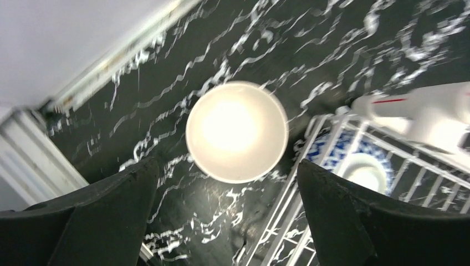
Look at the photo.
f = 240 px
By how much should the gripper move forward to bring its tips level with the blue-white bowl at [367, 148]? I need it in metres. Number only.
0.08
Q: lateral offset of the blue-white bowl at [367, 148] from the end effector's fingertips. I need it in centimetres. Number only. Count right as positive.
16
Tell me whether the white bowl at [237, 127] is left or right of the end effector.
right
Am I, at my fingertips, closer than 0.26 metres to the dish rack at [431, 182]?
no
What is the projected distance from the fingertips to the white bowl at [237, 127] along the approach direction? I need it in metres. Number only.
0.13
